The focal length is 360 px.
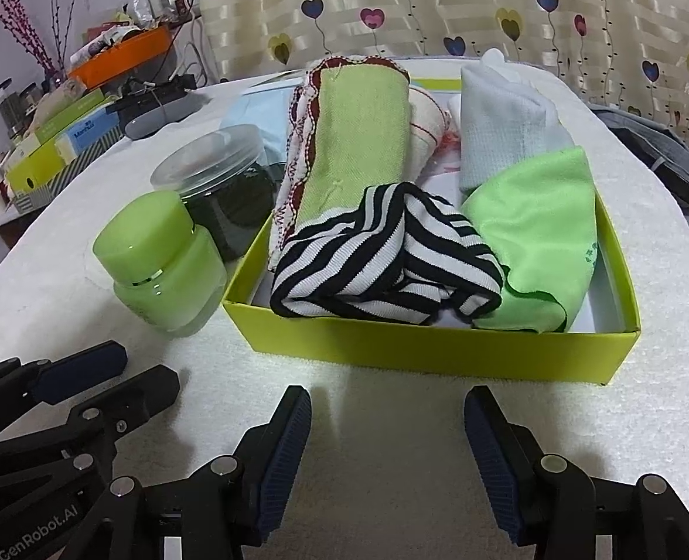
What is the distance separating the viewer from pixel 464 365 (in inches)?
4.77

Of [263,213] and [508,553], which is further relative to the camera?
[263,213]

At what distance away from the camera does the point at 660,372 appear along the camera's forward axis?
0.10 m

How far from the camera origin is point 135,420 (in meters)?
0.11

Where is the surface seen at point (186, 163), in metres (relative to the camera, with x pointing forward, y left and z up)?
(0.187, 0.092, 0.067)

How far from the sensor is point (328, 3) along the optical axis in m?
0.57

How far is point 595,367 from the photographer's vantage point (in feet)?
0.34

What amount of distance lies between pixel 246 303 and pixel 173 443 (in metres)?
0.07

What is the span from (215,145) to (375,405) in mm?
166

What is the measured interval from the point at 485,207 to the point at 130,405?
157 mm

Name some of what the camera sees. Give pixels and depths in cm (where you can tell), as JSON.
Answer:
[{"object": "black-and-white striped cloth", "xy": [386, 262], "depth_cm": 11.3}, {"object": "bright green cloth", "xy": [538, 238], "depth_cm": 12.5}, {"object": "lime-green box", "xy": [434, 348], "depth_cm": 11.8}, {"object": "white sock", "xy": [504, 127], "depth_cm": 12.8}, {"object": "green jar", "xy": [161, 268], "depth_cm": 14.7}, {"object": "clear-lidded jar", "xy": [217, 162]}]

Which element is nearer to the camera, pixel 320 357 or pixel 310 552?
pixel 310 552

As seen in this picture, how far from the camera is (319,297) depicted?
0.12 meters

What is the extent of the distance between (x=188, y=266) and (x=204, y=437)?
0.250ft

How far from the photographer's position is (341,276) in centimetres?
11.6

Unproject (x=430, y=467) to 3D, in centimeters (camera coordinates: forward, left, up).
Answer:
(10.7, -2.8, -6.3)

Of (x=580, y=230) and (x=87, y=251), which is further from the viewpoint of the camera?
(x=87, y=251)

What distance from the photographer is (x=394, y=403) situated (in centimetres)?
12.7
